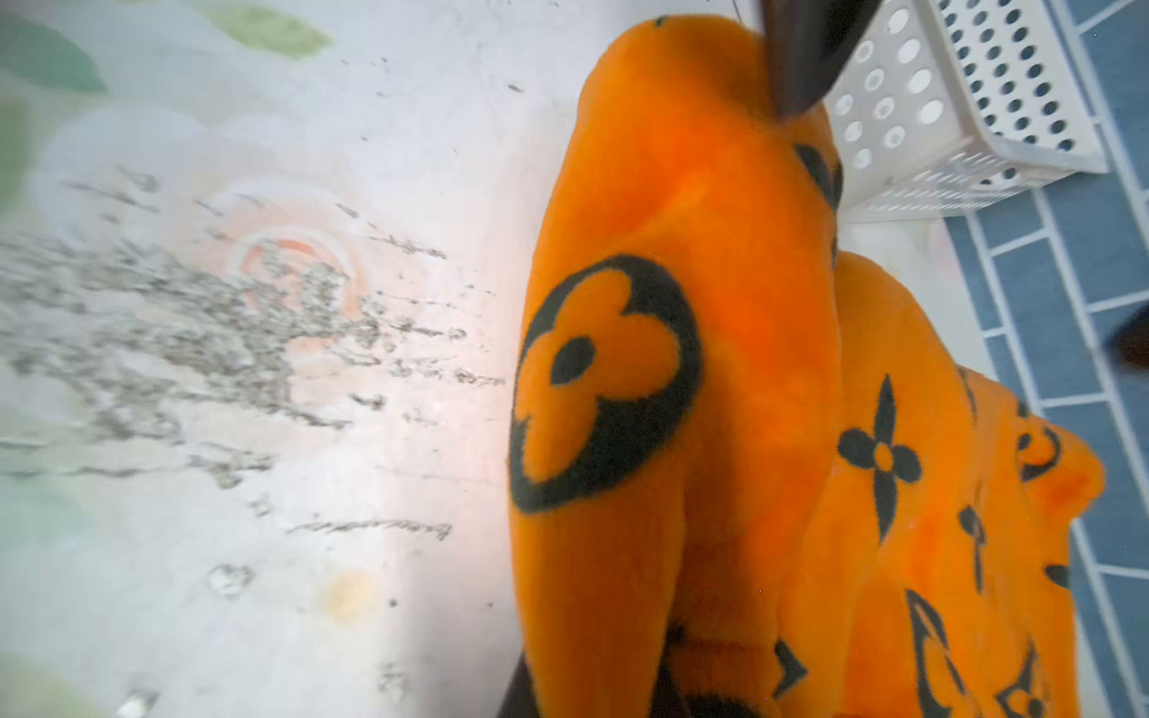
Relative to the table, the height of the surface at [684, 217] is 0.072 m.
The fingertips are 0.040 m off the table.
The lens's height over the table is 0.133 m.
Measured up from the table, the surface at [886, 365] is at 0.056 m.
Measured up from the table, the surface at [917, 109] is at 0.057 m.
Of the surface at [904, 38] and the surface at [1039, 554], the surface at [904, 38] is higher.
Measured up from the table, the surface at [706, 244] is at 0.075 m.
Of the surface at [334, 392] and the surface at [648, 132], the surface at [334, 392] is lower.
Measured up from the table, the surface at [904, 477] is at 0.052 m.
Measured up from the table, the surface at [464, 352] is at 0.000 m.
